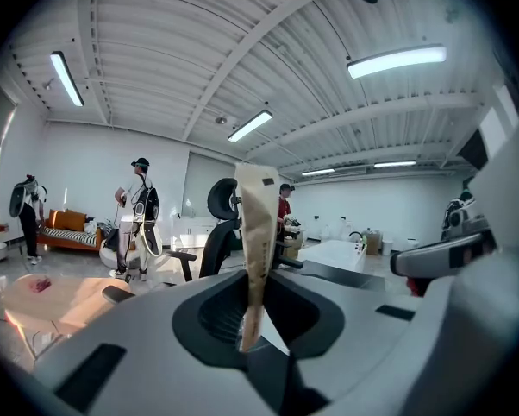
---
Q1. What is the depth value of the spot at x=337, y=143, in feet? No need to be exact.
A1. 9 feet.

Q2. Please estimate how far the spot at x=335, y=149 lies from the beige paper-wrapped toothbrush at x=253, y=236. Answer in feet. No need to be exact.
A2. 13 feet.

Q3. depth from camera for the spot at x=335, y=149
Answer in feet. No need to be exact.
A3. 10 feet.

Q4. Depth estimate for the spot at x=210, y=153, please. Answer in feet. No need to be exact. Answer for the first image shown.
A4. 11 feet.

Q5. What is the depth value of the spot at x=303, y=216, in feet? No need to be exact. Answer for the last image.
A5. 17 feet.

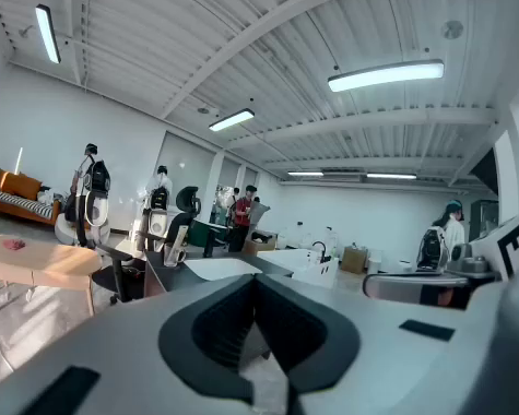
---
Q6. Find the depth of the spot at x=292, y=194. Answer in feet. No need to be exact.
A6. 18 feet.

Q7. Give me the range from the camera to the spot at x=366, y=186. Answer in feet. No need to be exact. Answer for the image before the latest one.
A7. 12 feet.

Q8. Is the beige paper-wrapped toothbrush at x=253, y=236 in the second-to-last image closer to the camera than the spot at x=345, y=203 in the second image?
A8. Yes.

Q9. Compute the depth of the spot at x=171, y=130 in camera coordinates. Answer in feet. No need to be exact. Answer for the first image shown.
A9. 8 feet.

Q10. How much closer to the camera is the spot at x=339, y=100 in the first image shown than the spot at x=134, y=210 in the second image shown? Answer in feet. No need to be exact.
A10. 5 feet.

